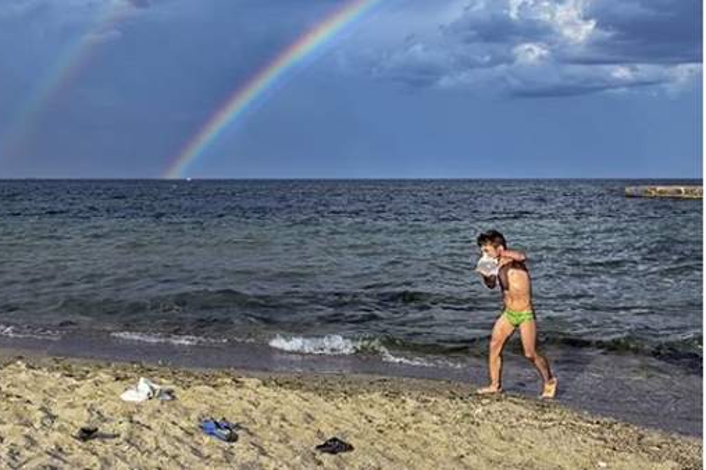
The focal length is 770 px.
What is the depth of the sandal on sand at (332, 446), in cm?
717.2
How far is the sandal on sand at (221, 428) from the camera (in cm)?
742.2
